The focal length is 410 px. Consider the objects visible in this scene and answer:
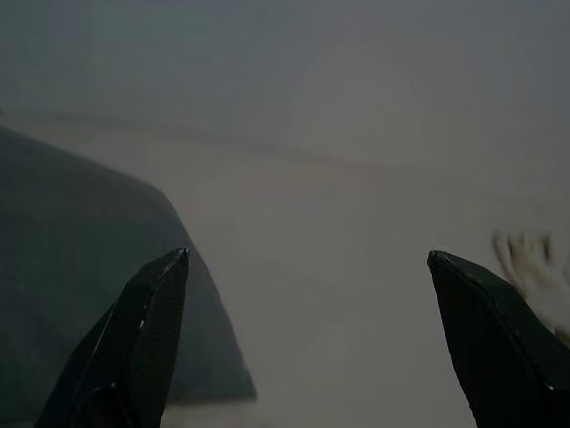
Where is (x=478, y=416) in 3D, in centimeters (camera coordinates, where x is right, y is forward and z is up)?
(4.1, 8.7, -4.3)

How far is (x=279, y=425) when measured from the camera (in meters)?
0.39

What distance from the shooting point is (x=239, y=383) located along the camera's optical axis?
0.41m

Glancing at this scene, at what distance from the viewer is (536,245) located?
66.5 cm

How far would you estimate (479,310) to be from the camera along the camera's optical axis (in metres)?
0.09

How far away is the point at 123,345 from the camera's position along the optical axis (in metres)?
0.07

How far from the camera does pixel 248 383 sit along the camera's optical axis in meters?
0.42

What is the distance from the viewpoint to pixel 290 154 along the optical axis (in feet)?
2.87

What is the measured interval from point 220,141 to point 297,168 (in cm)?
18.2

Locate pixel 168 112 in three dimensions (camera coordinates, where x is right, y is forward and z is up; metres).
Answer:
(-0.250, 0.858, 0.218)

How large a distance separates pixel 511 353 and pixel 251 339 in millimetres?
413

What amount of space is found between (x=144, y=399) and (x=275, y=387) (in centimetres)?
37.0

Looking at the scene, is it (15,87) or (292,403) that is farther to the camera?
(15,87)

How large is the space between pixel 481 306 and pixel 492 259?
67.6 cm

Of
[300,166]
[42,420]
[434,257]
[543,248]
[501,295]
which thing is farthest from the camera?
[300,166]

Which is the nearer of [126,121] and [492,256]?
[492,256]

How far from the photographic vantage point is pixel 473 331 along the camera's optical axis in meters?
0.09

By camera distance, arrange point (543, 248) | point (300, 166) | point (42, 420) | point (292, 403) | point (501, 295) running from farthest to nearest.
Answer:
point (300, 166)
point (543, 248)
point (292, 403)
point (501, 295)
point (42, 420)

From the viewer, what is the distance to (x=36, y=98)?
0.88 m

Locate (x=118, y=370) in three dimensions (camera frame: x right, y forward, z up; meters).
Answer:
(-0.028, 0.068, -0.027)

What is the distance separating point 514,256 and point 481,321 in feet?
2.25

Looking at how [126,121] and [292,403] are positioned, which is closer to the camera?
[292,403]
